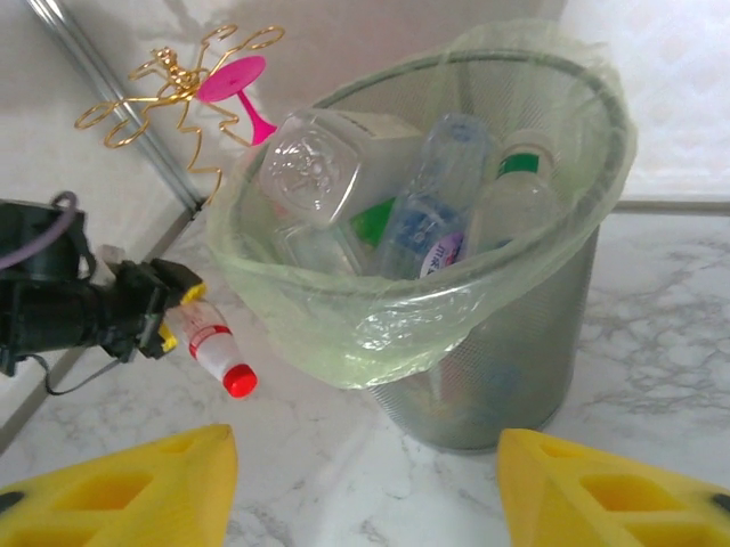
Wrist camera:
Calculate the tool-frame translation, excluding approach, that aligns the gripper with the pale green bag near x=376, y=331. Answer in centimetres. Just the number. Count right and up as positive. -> (0.4, -4.6)
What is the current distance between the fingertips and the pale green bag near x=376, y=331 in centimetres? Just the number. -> 13.0
